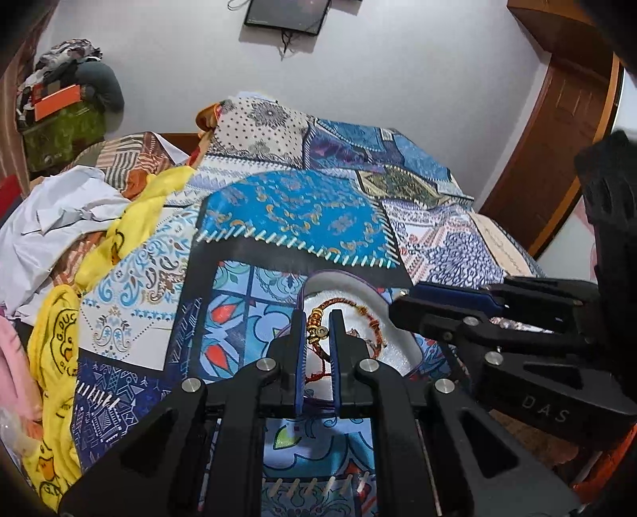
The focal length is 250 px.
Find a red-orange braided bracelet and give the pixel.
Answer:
(360, 308)

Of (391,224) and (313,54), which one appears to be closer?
(391,224)

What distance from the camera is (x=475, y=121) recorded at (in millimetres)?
1382

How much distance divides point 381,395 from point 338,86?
59.35 inches

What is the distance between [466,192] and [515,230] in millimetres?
598

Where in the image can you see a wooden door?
(557,139)

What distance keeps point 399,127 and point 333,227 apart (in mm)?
1491

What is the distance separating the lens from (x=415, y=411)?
0.06 m

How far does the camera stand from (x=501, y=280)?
234 mm

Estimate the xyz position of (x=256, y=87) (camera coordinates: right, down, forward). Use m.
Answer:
(-0.351, -0.939, 1.089)

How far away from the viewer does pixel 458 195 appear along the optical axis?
0.61 meters

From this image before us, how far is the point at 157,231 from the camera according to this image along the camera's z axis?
7.67 inches

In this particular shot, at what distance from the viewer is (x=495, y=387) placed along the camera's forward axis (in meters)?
0.06

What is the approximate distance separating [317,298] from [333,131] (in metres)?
0.64

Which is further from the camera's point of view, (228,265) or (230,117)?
(230,117)

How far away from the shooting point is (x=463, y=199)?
613 millimetres

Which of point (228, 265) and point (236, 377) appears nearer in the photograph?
point (236, 377)

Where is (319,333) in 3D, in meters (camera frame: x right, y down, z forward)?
(0.000, 0.049, 0.152)

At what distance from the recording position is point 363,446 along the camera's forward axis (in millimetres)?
113

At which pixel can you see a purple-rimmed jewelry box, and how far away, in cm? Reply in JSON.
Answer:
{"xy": [350, 280], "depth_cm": 18.0}
